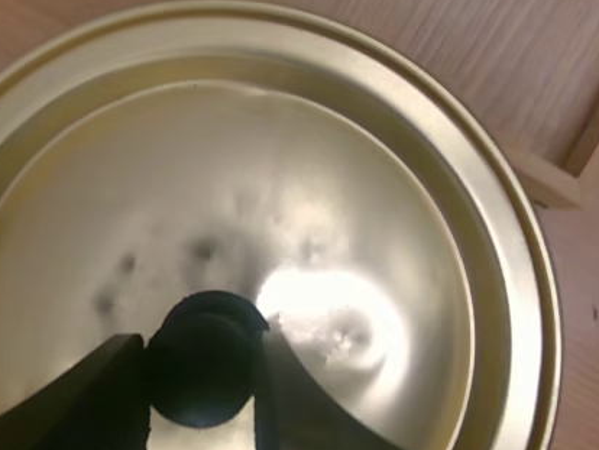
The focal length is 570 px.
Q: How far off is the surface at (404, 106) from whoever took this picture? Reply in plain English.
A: Its depth is about 13.9 cm.
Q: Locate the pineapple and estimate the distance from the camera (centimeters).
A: I can't see the pineapple here.
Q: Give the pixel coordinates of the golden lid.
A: (229, 235)
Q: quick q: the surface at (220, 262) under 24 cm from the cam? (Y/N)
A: Y.
